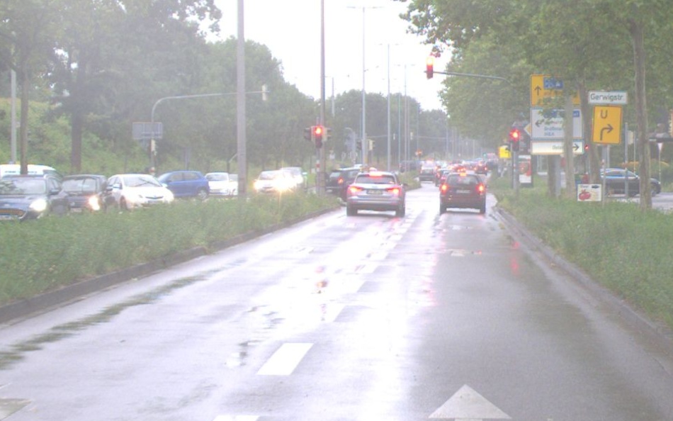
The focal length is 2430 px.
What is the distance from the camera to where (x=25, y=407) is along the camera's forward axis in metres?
15.0

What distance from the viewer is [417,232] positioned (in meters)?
78.5

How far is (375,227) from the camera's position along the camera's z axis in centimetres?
7868

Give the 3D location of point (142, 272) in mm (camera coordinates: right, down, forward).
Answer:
(-2546, 809, 31991)

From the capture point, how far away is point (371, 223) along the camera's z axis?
257 ft

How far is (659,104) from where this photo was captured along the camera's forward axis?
158ft

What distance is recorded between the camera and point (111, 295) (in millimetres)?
27725

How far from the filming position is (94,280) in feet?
92.4

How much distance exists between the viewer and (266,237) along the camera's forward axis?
5006 cm

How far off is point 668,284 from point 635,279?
12.3 feet

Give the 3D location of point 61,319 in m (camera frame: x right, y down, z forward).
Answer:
(-2.65, 1.05, 23.63)

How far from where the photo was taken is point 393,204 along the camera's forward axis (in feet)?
258

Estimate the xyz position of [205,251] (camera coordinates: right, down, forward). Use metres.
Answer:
(-2.12, 0.66, 39.35)
